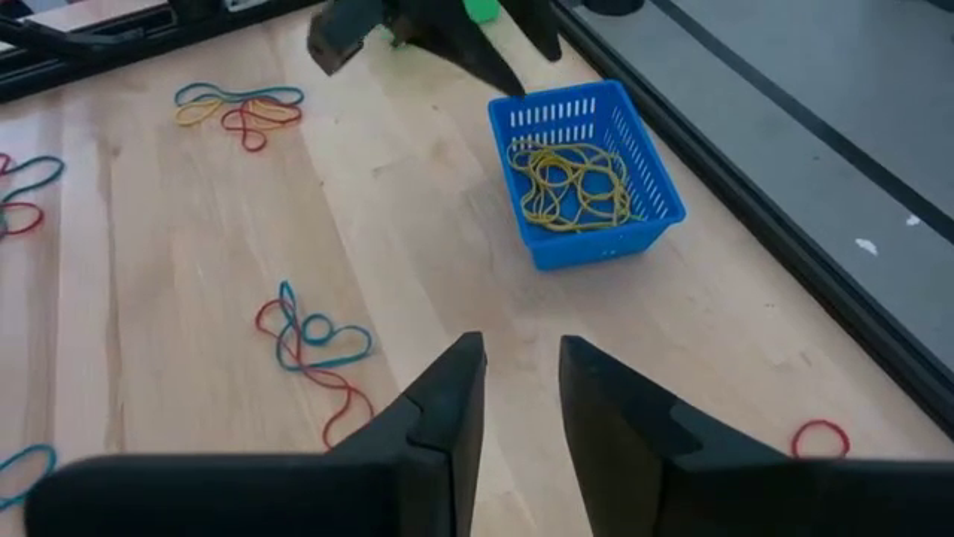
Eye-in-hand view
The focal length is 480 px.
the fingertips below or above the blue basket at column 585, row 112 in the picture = Below.
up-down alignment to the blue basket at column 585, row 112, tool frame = 3.8 cm up.
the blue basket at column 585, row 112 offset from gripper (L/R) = 8.1 cm right.
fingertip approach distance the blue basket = 34.6 cm.
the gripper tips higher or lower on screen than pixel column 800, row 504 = Higher.
